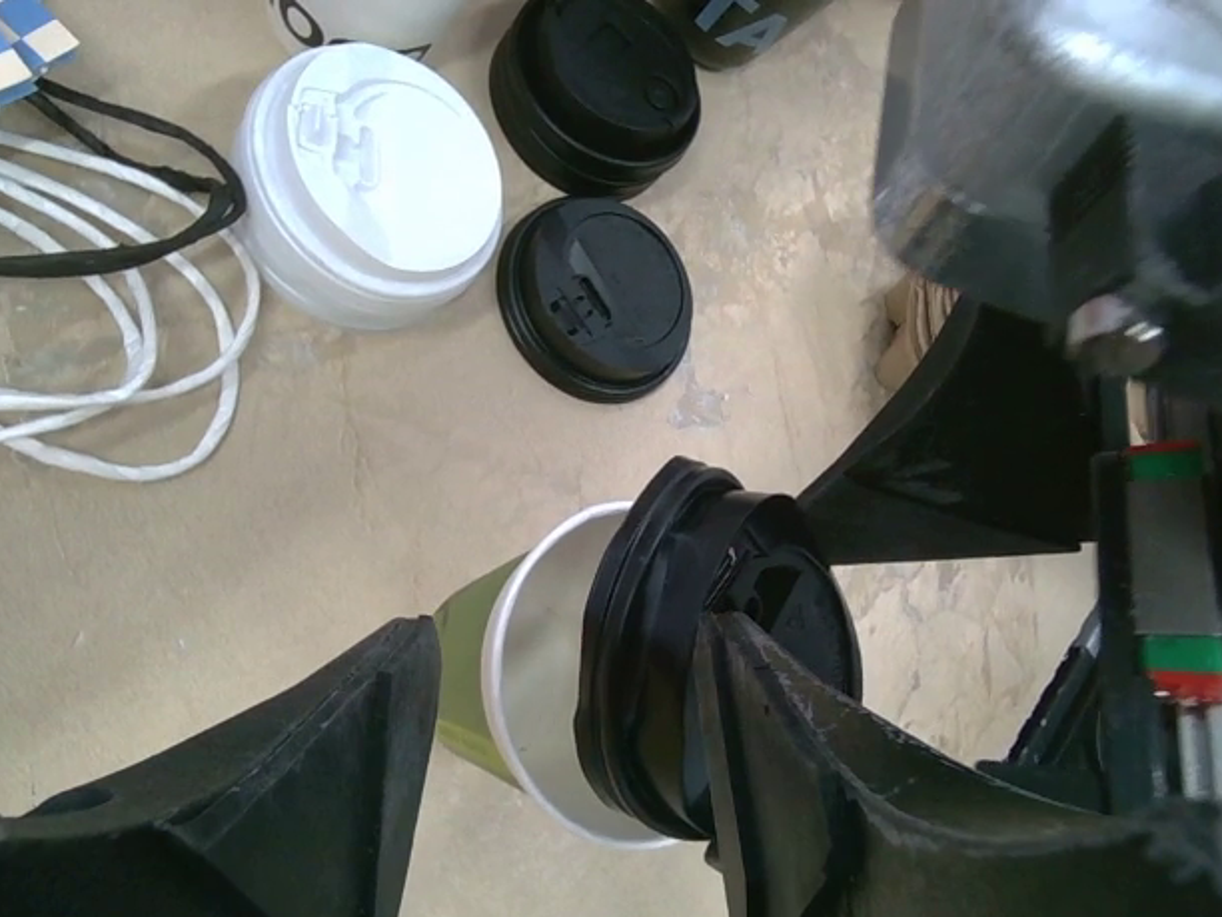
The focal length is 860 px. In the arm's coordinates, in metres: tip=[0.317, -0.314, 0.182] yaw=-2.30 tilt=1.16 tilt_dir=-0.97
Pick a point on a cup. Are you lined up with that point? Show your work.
Cup: pixel (512, 618)
Where the gripper would land, going straight down: (352, 677)
Error right in the image ≈ 0.013 m
Error up in the image ≈ 0.009 m
Image right, in the arm's axes = (cos(yaw), sin(yaw)) = (cos(-2.30), sin(-2.30)) = (-0.666, -0.746)
Image up, in the arm's axes = (-sin(yaw), cos(yaw)) = (0.746, -0.666)
Move = error right × image right + error up × image up = 0.013 × (-0.666, -0.746) + 0.009 × (0.746, -0.666) = (-0.002, -0.016) m
Target = tip + move = (0.317, -0.314) + (-0.002, -0.016) = (0.315, -0.330) m
Distance to move = √((-0.002)² + (-0.016)²) = 0.016 m
Lined up (within 0.02 m)? 0.016 < 0.02, so yes
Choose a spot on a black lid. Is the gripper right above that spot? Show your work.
Black lid: pixel (594, 288)
Where the gripper would land, going straight down: (352, 677)
Error right in the image ≈ 0.081 m
Error up in the image ≈ 0.158 m
Image right, in the arm's axes = (cos(yaw), sin(yaw)) = (cos(-2.30), sin(-2.30)) = (-0.666, -0.746)
Image up, in the arm's axes = (-sin(yaw), cos(yaw)) = (0.746, -0.666)
Move = error right × image right + error up × image up = 0.081 × (-0.666, -0.746) + 0.158 × (0.746, -0.666) = (0.064, -0.166) m
Target = tip + move = (0.317, -0.314) + (0.064, -0.166) = (0.381, -0.480) m
Distance to move = √(0.064² + (-0.166)²) = 0.178 m
Lined up (within 0.02 m)? 0.178 ≥ 0.02, so no
